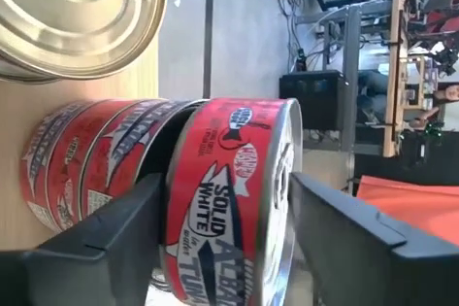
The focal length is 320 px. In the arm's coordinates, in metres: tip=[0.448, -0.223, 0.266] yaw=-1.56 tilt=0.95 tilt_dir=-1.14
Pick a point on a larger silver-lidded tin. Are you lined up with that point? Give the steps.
Larger silver-lidded tin: at (30, 9)
Where the gripper would land if lowered vertically: (49, 158)
Error right in the picture ≈ -0.050 m
Error up in the picture ≈ 0.055 m
Picture right, in the arm's axes = (cos(yaw), sin(yaw)) = (cos(-1.56), sin(-1.56)) = (0.011, -1.000)
Picture up, in the arm's axes = (-sin(yaw), cos(yaw)) = (1.000, 0.011)
Move = error right × picture right + error up × picture up = -0.050 × (0.011, -1.000) + 0.055 × (1.000, 0.011) = (0.054, 0.051) m
Target = tip + move = (0.448, -0.223) + (0.054, 0.051) = (0.502, -0.172) m
Length of the move = √(0.054² + 0.051²) = 0.074 m
Lined up (within 0.02 m)? 0.074 ≥ 0.02, so no
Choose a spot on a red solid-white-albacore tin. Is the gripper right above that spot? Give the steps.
Red solid-white-albacore tin: at (228, 200)
Where the gripper would land if lowered vertically: (49, 158)
Error right in the picture ≈ -0.016 m (measured parallel to the ground, though from here the point appears right of the landing spot)
Error up in the picture ≈ -0.001 m
Picture right, in the arm's axes = (cos(yaw), sin(yaw)) = (cos(-1.56), sin(-1.56)) = (0.011, -1.000)
Picture up, in the arm's axes = (-sin(yaw), cos(yaw)) = (1.000, 0.011)
Move = error right × picture right + error up × picture up = -0.016 × (0.011, -1.000) + (-0.001) × (1.000, 0.011) = (-0.001, 0.016) m
Target = tip + move = (0.448, -0.223) + (-0.001, 0.016) = (0.447, -0.207) m
Length of the move = √((-0.001)² + 0.016²) = 0.016 m
Lined up (within 0.02 m)? 0.016 < 0.02, so yes
